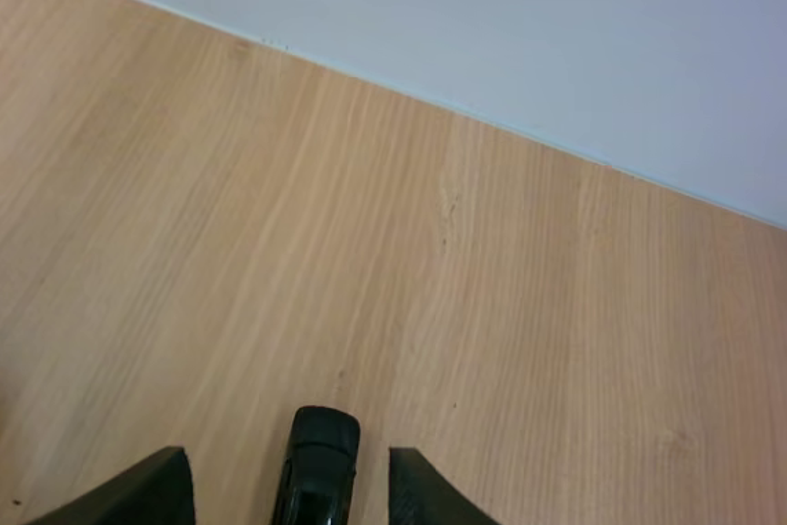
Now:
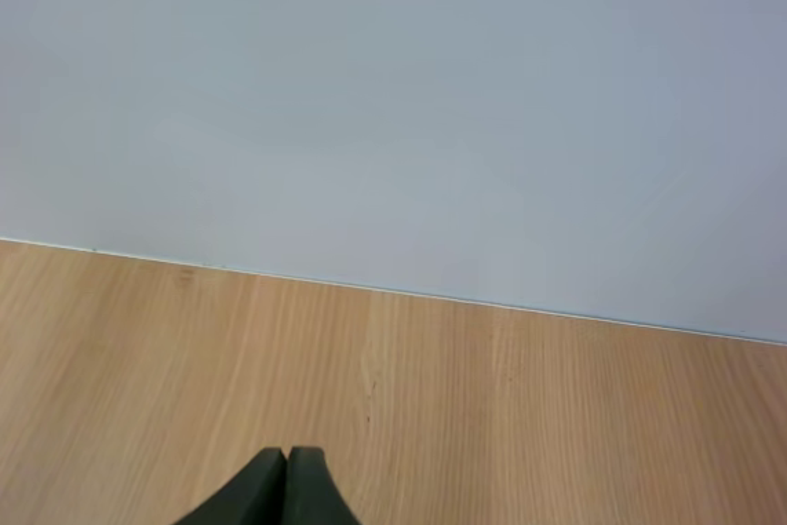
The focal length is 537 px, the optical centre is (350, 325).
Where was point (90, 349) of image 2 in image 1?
[120, 102]
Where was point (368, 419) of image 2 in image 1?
[445, 241]
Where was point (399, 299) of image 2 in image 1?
[483, 127]
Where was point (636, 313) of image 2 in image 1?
[731, 192]
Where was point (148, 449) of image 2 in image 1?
[189, 224]
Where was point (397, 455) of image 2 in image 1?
[474, 283]
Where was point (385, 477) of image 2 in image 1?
[460, 303]
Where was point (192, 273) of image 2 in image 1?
[249, 47]
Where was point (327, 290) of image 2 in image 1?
[405, 99]
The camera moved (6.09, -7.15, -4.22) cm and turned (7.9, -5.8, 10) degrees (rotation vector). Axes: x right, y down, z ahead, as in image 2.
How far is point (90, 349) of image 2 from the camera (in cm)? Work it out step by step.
In image 1: (120, 102)
Lens distortion: small
Corrected for the turn = (120, 102) rotated by (-7.9, 5.8, -10) degrees = (164, 226)
Shift in y = 226 - 349 = -123 px
Pixels from centre = 226 - 325 = -99 px
Depth = (focal length · move down - pixels from centre · move ahead) / shift = (537 · (-7.15) - (-99) · (-4.22)) / (-123) = (-3839.55 - 417.78) / (-123) = -4257.33 / (-123) = 34.6 cm
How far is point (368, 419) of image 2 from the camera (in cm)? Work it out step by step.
In image 1: (445, 241)
Lens distortion: small
Corrected for the turn = (445, 241) rotated by (-7.9, 5.8, -10) degrees = (490, 294)
Shift in y = 294 - 419 = -125 px
Pixels from centre = 294 - 325 = -31 px
Depth = (focal length · move down - pixels from centre · move ahead) / shift = (537 · (-7.15) - (-31) · (-4.22)) / (-125) = (-3839.55 - 130.82) / (-125) = -3970.37 / (-125) = 31.8 cm
